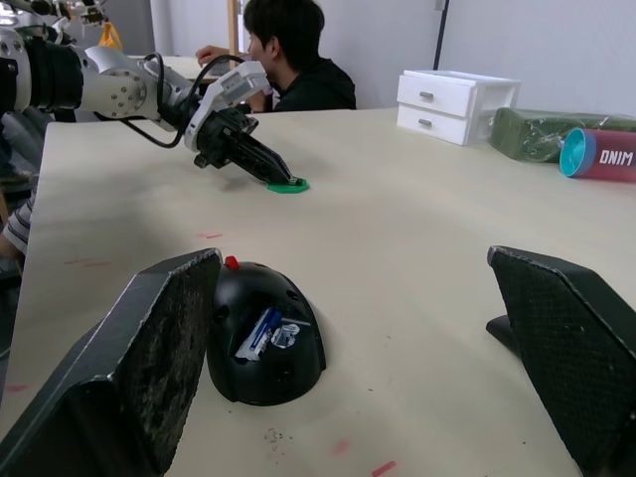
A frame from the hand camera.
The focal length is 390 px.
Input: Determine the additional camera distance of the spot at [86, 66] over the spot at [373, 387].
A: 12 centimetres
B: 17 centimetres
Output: B: 17 centimetres
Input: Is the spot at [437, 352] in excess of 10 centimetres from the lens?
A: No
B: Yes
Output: B: Yes
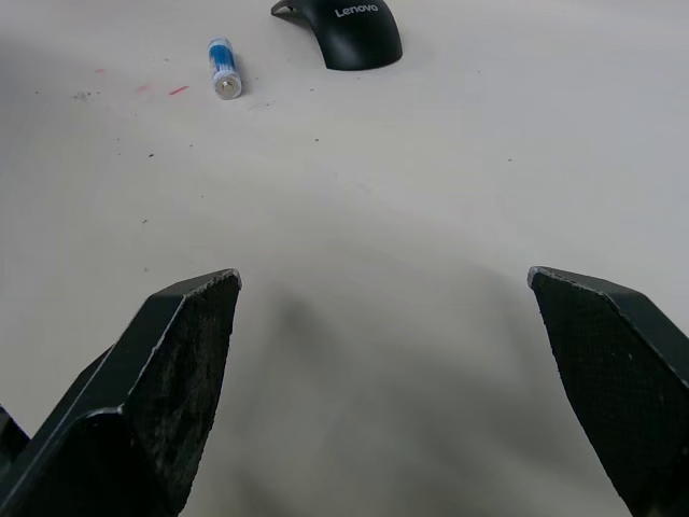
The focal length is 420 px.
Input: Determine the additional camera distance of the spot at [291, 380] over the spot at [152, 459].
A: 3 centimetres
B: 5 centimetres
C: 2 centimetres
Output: B: 5 centimetres
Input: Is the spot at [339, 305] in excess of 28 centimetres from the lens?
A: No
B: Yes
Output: A: No
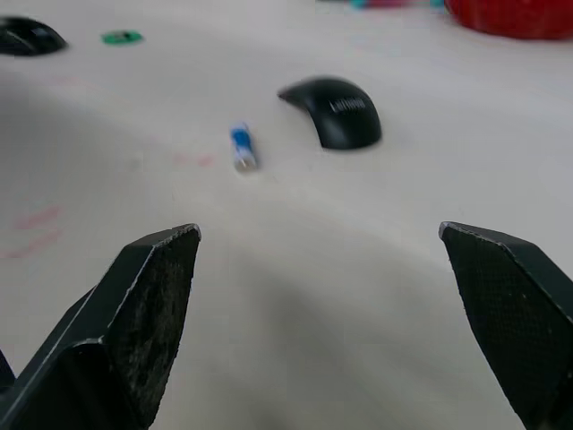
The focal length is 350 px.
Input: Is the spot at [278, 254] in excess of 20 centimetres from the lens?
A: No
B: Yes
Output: A: No
